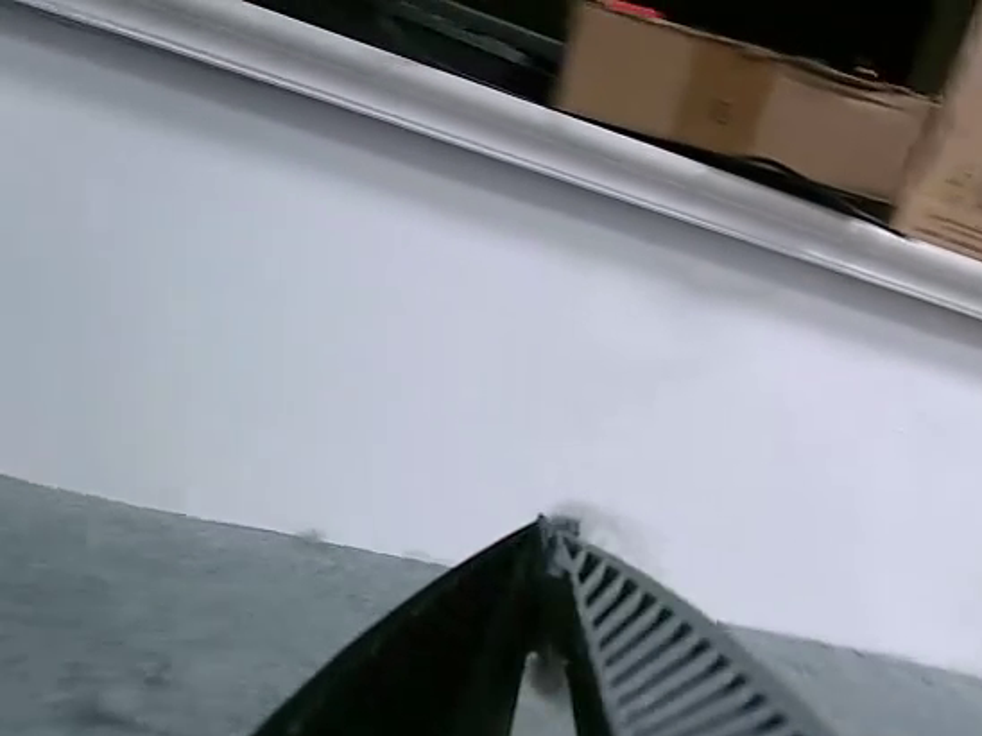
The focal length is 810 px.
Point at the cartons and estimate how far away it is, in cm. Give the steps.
Location: (753, 99)
Endpoints: (571, 51), (907, 151)
Size in pixels = sqrt((907 - 571)**2 + (151 - 51)**2) = 351 px
Real size ~ 19.3 cm
Distance = focal length * real size / size in pixels = 810 * 19.3 / 351 = 44.5 cm
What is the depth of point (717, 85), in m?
0.42
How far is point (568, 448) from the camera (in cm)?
47.3
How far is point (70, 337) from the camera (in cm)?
40.8
